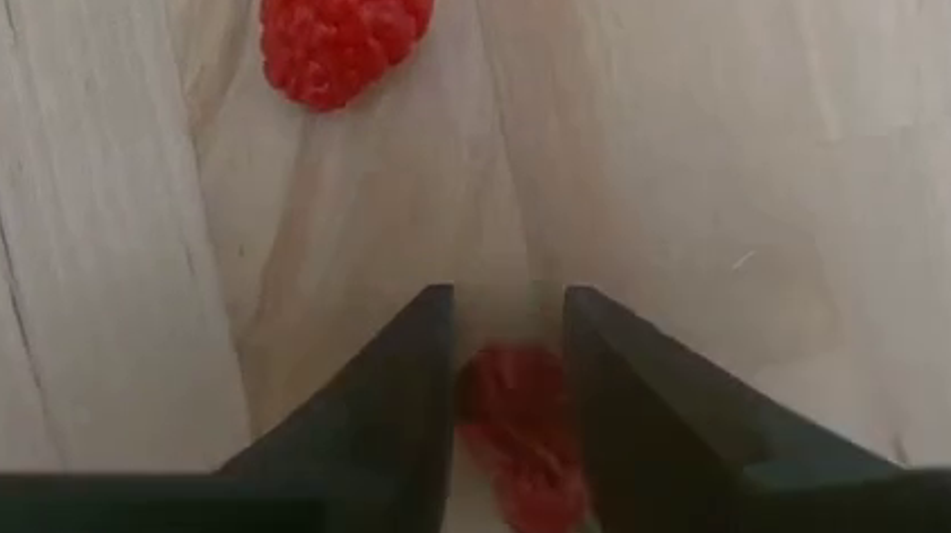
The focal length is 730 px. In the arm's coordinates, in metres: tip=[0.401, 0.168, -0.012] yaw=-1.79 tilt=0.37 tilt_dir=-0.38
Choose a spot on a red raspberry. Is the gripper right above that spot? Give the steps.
Red raspberry: at (342, 1)
Where the gripper would land: (520, 308)
Error right in the picture: about -0.025 m
Error up in the picture: about 0.040 m
Picture right, in the arm's axes = (cos(yaw), sin(yaw)) = (cos(-1.79), sin(-1.79)) = (-0.217, -0.976)
Picture up, in the arm's axes = (-sin(yaw), cos(yaw)) = (0.976, -0.217)
Move = error right * picture right + error up * picture up = -0.025 * (-0.217, -0.976) + 0.040 * (0.976, -0.217) = (0.044, 0.016) m
New position = tip + move = (0.401, 0.168) + (0.044, 0.016) = (0.445, 0.184) m
Distance to move = sqrt(0.044^2 + 0.016^2) = 0.047 m
Lined up (within 0.02 m)? 0.047 >= 0.02, so no
